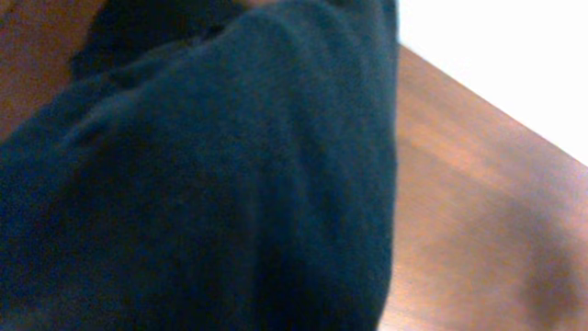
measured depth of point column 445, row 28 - 16 inches
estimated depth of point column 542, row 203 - 21 inches
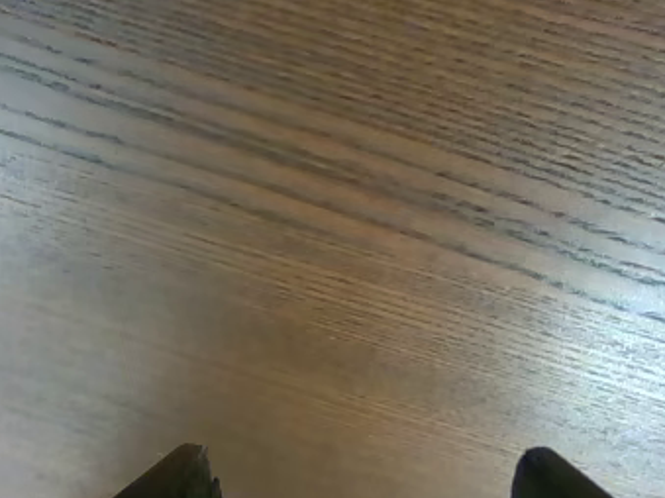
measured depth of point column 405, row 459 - 9 inches
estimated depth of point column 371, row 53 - 6 inches
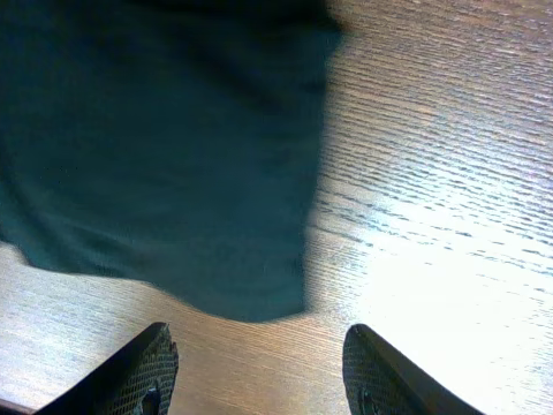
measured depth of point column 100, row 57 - 6 inches
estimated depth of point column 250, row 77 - 6 inches
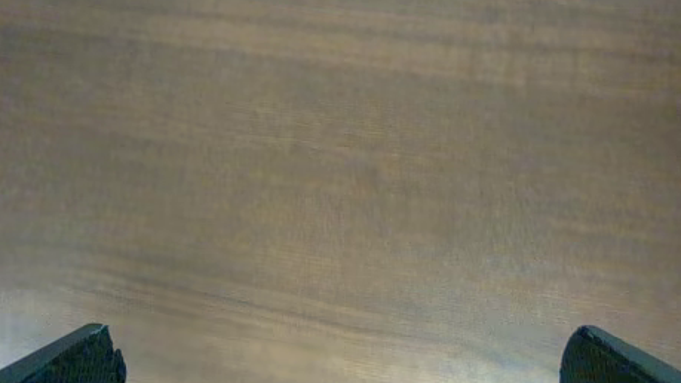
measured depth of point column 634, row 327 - 18 inches
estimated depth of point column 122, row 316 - 18 inches
